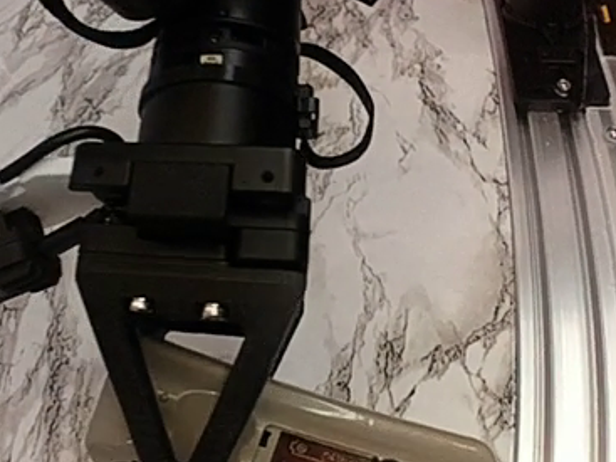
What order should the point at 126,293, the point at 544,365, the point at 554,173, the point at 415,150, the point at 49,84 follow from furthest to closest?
the point at 49,84 > the point at 415,150 > the point at 554,173 > the point at 544,365 > the point at 126,293

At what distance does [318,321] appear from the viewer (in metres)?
0.312

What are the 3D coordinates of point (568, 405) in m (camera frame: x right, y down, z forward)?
(0.133, 0.089, 0.260)

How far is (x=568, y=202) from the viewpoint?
0.319 metres

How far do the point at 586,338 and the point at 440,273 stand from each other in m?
0.090

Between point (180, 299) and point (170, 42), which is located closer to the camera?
point (180, 299)

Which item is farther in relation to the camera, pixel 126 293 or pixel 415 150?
pixel 415 150

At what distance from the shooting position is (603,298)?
0.937 feet

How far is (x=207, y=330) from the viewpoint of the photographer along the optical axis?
165mm

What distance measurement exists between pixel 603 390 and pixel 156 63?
26.1 cm

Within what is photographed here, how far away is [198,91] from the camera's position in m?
0.175

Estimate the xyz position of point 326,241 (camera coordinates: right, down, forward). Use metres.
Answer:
(0.011, 0.006, 0.337)

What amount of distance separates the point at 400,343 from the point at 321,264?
6.7cm

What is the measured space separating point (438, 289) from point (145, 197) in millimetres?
206

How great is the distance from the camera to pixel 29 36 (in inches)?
21.11

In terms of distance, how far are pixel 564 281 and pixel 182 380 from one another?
22.2cm

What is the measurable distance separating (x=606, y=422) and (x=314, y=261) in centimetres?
18.7

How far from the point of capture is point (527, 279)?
0.987 feet

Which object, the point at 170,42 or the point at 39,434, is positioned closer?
the point at 170,42

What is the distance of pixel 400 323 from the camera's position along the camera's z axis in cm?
30.2

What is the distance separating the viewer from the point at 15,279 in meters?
0.173

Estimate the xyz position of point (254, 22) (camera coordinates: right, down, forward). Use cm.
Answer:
(-1.8, -7.1, 18.4)

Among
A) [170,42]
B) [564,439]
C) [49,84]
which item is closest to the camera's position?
[170,42]
